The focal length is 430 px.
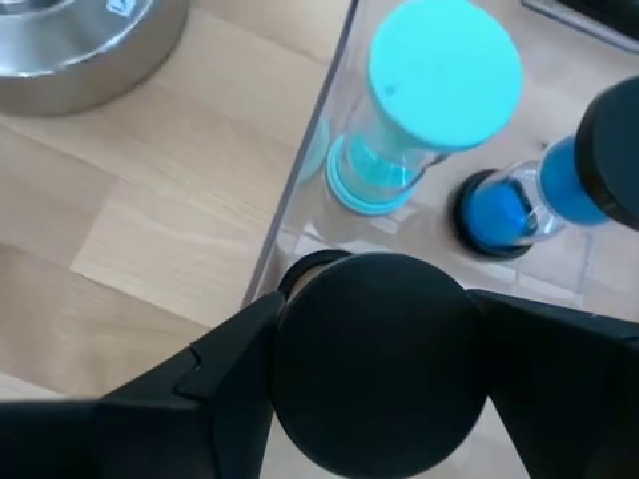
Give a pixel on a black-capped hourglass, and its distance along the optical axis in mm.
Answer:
[374, 359], 91 mm

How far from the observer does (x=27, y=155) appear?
0.654 ft

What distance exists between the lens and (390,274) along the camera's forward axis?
93 mm

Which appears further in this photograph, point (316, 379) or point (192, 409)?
point (316, 379)

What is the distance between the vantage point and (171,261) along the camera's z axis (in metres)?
0.199

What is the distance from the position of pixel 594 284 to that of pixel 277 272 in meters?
0.165

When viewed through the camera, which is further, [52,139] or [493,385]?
[52,139]

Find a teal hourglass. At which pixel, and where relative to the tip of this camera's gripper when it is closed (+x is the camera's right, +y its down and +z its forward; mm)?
(429, 100), offset (14, -55, 6)

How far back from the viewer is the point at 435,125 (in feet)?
0.373

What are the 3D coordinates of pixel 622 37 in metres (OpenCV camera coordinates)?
(0.178, -0.118, 0.244)

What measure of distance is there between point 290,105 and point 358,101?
0.113 ft

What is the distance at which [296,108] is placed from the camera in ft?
0.711

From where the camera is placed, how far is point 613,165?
115 mm

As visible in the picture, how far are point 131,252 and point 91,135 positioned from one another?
58 millimetres

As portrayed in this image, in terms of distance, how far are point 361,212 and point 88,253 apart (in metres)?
0.124

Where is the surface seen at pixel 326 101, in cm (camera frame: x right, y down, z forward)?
(0.4, -7.0, 21.9)

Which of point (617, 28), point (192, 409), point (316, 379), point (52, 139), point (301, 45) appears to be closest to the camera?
point (192, 409)

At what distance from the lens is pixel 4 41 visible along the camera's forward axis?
171 mm

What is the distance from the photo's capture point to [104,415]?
3.9cm
